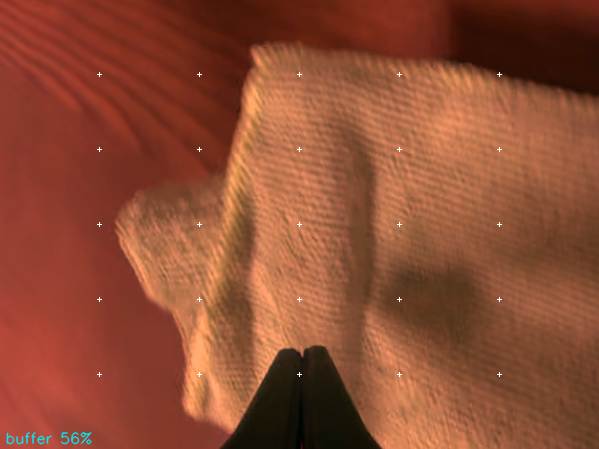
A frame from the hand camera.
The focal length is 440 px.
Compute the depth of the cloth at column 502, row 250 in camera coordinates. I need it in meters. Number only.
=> 0.132
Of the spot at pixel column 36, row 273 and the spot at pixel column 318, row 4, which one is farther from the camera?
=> spot at pixel column 36, row 273
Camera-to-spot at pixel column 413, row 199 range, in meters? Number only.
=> 0.141
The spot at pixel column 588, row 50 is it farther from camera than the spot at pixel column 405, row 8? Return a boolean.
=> false
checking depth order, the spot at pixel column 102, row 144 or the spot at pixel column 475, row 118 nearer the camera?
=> spot at pixel column 475, row 118
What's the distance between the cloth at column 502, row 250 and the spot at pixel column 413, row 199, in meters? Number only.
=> 0.031
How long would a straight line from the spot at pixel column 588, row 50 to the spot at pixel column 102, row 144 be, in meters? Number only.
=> 0.237
